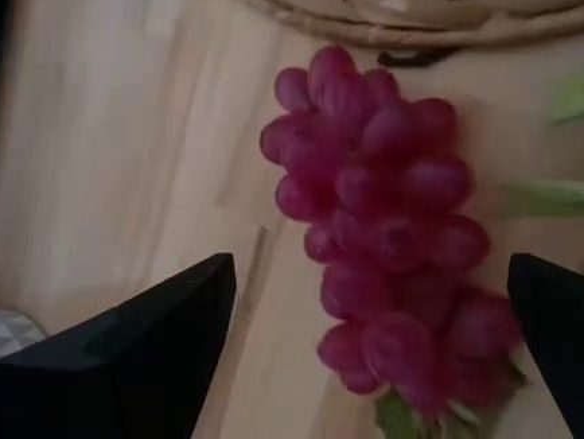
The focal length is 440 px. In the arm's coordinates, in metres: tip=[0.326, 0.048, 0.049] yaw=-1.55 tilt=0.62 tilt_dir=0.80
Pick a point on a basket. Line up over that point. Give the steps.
Basket: pixel (377, 0)
Where the gripper would land: (402, 272)
Gap right in the picture ~ -0.018 m
Gap up in the picture ~ 0.099 m
Picture right, in the arm's axes = (cos(yaw), sin(yaw)) = (cos(-1.55), sin(-1.55)) = (0.021, -1.000)
Picture up, in the arm's axes = (-sin(yaw), cos(yaw)) = (1.000, 0.021)
Move = gap right * picture right + gap up * picture up = -0.018 * (0.021, -1.000) + 0.099 * (1.000, 0.021) = (0.099, 0.020) m
Target = tip + move = (0.326, 0.048) + (0.099, 0.020) = (0.425, 0.068) m
Length of the move = sqrt(0.099**2 + 0.020**2) = 0.101 m
Lined up before moving (within 0.02 m)? 0.101 >= 0.02, so no
